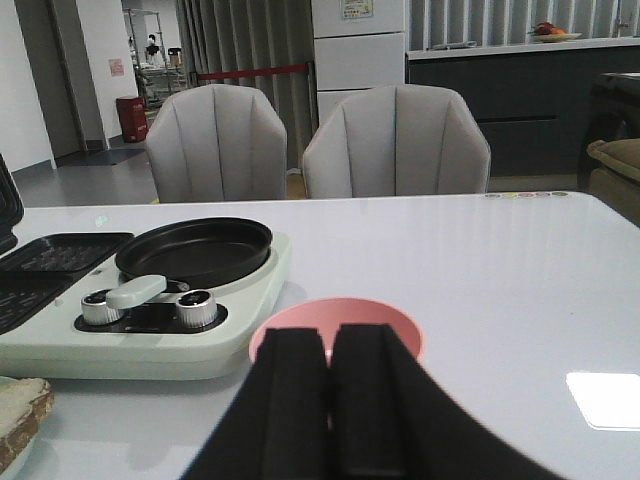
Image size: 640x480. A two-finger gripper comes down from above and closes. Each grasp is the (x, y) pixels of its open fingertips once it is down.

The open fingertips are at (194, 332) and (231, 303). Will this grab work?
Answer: No

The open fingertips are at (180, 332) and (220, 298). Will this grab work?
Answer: Yes

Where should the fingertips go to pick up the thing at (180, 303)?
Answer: [[163, 321], [229, 307]]

